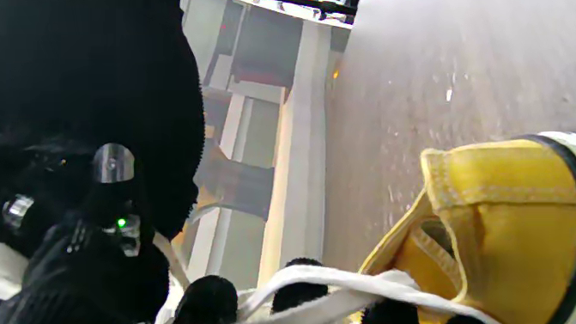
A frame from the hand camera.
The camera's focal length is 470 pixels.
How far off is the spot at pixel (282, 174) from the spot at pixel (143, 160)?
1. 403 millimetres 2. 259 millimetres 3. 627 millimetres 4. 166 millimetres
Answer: 3
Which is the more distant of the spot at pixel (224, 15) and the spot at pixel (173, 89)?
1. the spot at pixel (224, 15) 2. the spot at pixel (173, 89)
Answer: 1
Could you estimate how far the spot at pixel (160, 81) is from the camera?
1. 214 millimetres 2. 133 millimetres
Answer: 2
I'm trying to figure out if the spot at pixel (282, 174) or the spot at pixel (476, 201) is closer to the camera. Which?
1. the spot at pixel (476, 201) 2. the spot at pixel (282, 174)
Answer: 1
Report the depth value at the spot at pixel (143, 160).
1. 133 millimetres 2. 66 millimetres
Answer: 1
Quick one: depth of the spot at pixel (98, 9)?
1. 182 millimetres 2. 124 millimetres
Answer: 2
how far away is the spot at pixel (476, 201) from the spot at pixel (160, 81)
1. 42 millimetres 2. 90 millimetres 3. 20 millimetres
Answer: 2
